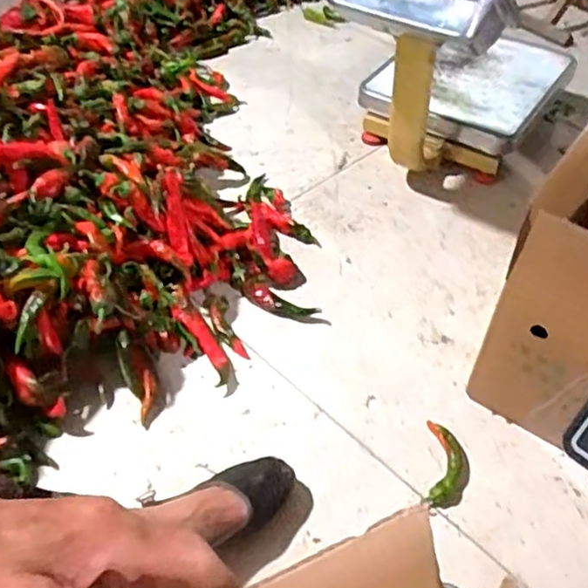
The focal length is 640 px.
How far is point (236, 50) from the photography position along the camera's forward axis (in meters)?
1.49

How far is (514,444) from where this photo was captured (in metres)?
0.75

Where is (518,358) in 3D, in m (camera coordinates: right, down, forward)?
(0.240, 0.068, 0.686)

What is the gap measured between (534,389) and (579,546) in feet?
0.54

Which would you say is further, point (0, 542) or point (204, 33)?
point (204, 33)

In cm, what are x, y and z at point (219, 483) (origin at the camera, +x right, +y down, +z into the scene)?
(-7.9, 20.1, 68.0)

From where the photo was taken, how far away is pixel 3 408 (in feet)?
2.47

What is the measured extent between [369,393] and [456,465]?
0.456 ft

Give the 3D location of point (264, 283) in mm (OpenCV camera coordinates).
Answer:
(-42, -15, 921)

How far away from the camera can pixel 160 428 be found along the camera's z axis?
2.531 ft

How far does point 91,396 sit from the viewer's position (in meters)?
0.79

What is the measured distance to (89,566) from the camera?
256mm

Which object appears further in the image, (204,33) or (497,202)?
(204,33)

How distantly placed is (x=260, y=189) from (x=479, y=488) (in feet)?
1.95

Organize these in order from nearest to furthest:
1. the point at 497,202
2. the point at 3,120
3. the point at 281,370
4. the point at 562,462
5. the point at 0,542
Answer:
the point at 0,542 < the point at 562,462 < the point at 281,370 < the point at 3,120 < the point at 497,202

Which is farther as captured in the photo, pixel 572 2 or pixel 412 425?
pixel 572 2

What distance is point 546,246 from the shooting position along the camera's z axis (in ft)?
1.95

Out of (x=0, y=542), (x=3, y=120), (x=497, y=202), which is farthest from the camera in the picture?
(x=497, y=202)

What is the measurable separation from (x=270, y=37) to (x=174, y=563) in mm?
1431

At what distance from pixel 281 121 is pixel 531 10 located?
82.5cm

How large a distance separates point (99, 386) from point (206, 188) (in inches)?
13.51

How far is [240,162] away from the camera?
3.867 feet

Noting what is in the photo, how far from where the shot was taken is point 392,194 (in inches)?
42.12
